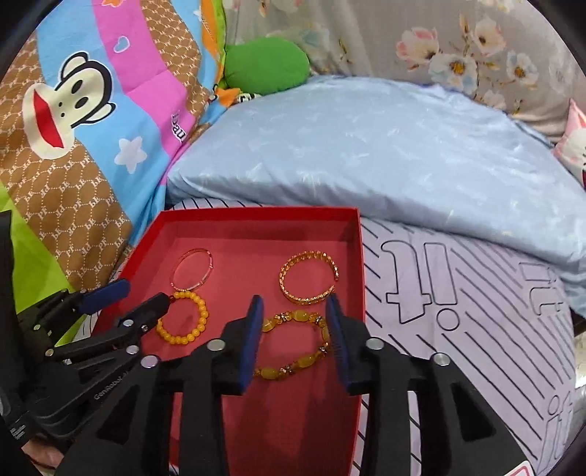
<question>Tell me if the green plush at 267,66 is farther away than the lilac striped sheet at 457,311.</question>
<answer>yep</answer>
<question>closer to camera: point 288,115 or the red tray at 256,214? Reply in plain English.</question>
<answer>In the comparison between point 288,115 and the red tray at 256,214, the closer to the camera is the red tray at 256,214.</answer>
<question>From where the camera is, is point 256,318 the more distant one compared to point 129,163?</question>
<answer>nope</answer>
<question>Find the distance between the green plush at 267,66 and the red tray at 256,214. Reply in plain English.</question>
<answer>Going straight from the green plush at 267,66 to the red tray at 256,214 covers 73.7cm.</answer>
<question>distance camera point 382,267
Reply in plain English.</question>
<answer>The z-distance from the camera to point 382,267 is 22.1cm.</answer>
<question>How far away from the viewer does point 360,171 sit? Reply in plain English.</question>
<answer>The z-distance from the camera to point 360,171 is 28.0cm.</answer>
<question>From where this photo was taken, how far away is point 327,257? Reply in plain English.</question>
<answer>Point 327,257 lies at roughly 22.7cm from the camera.</answer>
